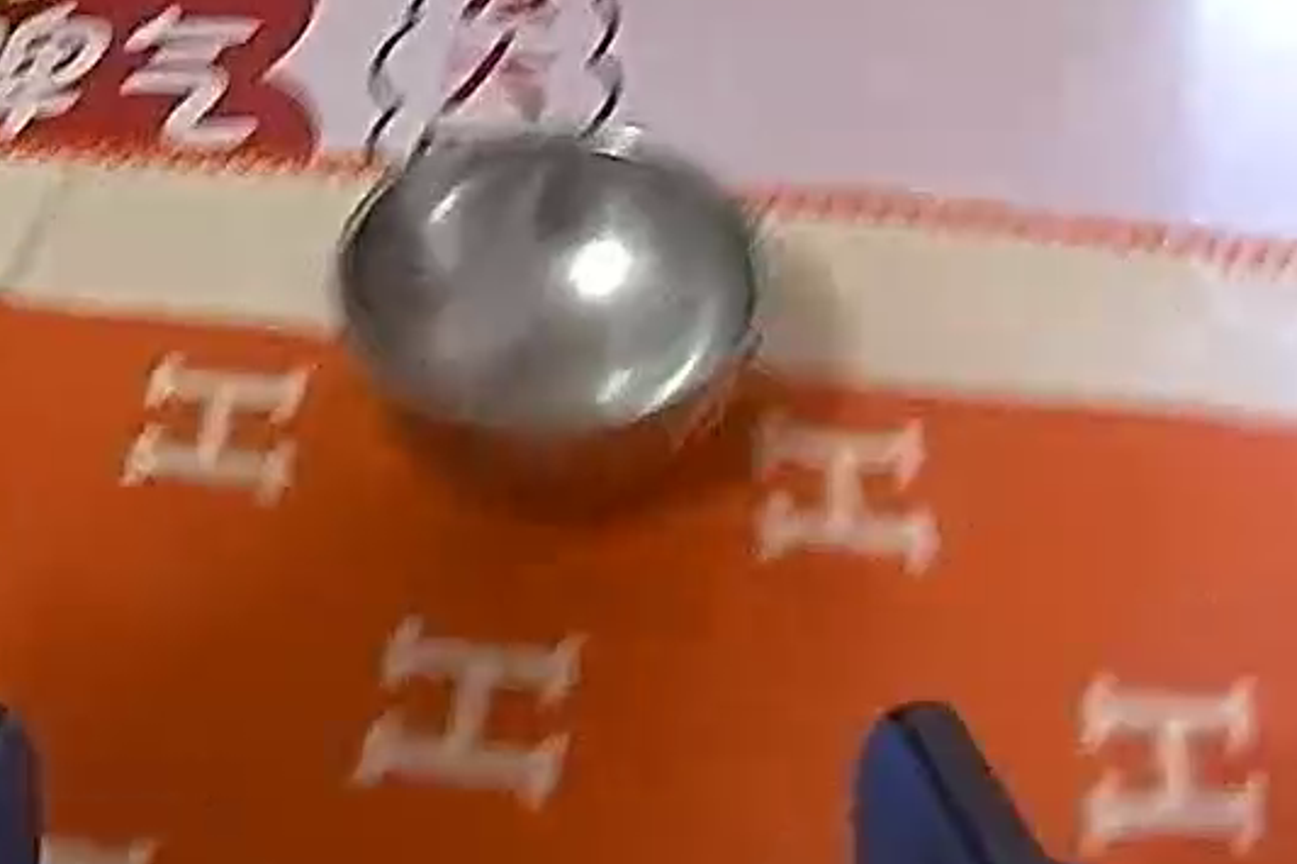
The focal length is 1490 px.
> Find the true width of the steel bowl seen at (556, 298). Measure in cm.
10.3 centimeters.
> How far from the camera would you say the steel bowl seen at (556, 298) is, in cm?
39.2 centimeters.
